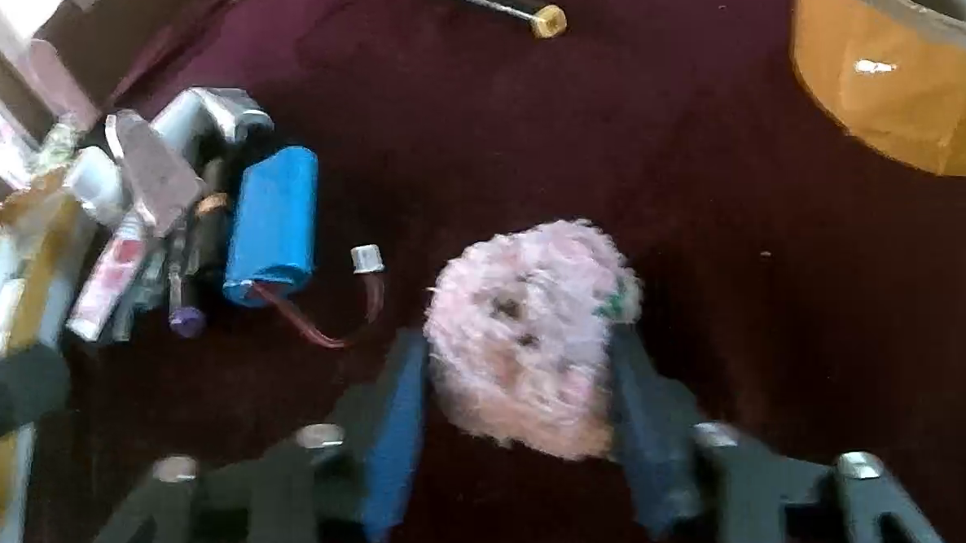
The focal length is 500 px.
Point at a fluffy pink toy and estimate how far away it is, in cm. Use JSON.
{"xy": [523, 313], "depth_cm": 10.0}
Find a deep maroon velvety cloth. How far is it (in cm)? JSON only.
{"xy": [840, 299], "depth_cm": 10.6}
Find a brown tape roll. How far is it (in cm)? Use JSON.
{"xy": [926, 41], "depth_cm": 9.0}
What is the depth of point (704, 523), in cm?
6.2
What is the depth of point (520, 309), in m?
0.10
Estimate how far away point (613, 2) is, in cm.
21.2
